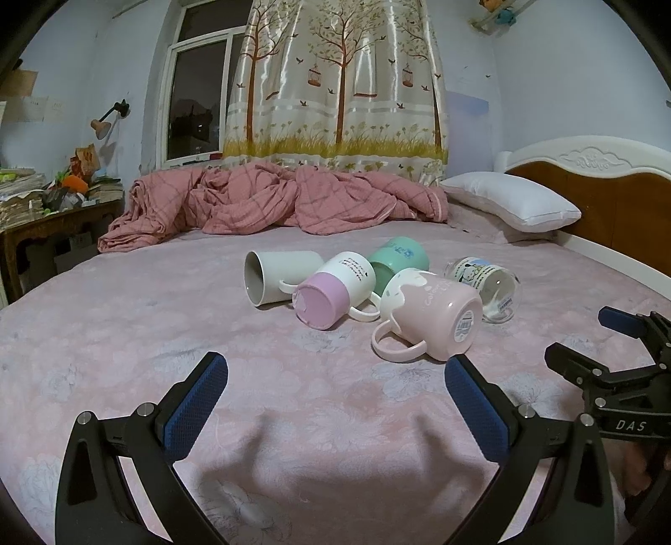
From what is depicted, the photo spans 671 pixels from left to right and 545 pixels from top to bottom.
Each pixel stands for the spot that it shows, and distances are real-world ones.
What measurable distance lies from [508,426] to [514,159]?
164.4 cm

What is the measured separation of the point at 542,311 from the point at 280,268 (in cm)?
43.3

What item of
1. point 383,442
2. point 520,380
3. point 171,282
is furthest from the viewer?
point 171,282

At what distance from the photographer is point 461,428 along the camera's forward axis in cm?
15.8

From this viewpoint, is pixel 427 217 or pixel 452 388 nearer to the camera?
pixel 452 388

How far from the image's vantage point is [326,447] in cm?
15.1

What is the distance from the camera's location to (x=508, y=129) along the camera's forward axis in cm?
115.3

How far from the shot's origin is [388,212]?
108.1cm

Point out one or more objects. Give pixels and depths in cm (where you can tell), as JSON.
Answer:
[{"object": "white pillow", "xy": [512, 201], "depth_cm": 74.7}, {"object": "wall lamp", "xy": [103, 126]}, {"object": "dark pane", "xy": [193, 105], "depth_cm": 120.3}, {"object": "pink floral bedspread", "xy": [126, 327], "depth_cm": 27.7}, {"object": "tree-and-birdcage curtain", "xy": [336, 80], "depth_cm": 110.4}, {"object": "rumpled pink checked quilt", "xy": [269, 206], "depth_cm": 93.7}]

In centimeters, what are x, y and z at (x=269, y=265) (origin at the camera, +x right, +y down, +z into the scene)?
(-9.2, -1.9, 34.8)

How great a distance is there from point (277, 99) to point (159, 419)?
140.3 centimetres

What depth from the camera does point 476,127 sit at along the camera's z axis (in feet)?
4.001

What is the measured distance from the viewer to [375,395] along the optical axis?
8.10 inches

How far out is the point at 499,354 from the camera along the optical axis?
24.3 cm

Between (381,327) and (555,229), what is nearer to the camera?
(381,327)

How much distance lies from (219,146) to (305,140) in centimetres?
55.8

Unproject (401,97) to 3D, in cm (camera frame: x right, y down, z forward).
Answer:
(33.2, -92.6, 105.0)

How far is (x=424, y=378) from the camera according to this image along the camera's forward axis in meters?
0.222
